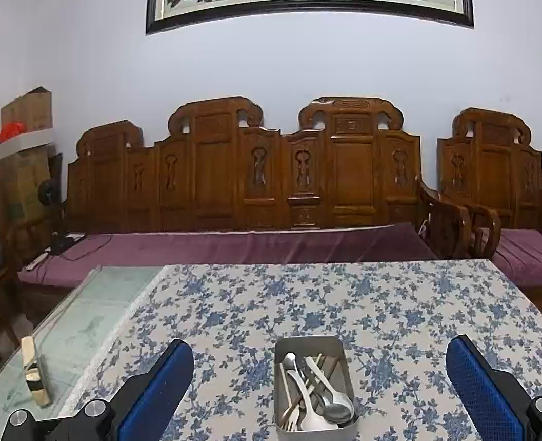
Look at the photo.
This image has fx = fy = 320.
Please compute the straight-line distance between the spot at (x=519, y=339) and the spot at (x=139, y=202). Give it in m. 1.81 meters
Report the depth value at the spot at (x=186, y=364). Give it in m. 0.11 meters
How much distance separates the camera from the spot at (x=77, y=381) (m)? 0.51 meters
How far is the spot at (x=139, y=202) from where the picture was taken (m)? 1.70 meters
